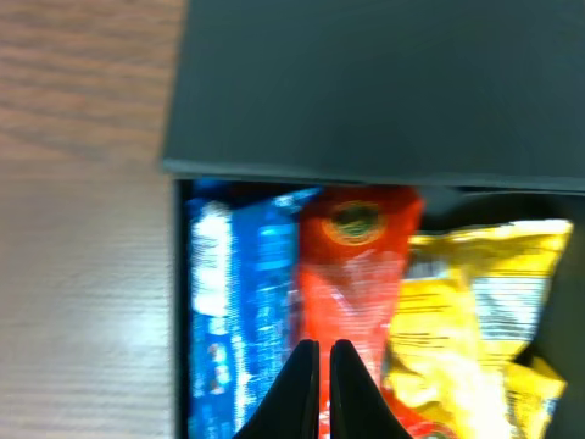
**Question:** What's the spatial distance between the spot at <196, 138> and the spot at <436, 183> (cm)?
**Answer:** My estimate is 9.6 cm.

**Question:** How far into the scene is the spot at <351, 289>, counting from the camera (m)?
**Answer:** The camera is 0.183 m from the spot at <351, 289>.

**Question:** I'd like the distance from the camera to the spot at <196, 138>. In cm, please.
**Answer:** About 15.7 cm from the camera.

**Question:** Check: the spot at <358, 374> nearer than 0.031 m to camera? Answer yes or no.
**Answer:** No.

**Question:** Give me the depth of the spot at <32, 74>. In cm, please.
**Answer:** About 22.9 cm.

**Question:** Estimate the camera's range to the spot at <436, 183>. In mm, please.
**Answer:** I'd estimate 155 mm.

